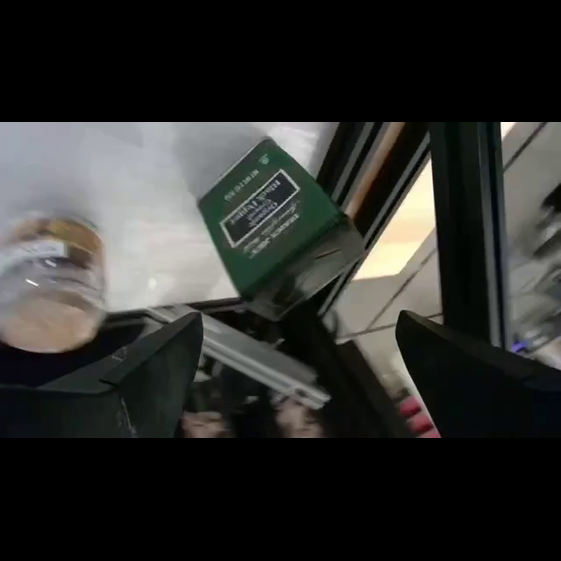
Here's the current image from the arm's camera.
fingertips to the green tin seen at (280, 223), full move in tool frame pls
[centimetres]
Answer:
0.9 to the left, 3.2 up, 4.8 forward
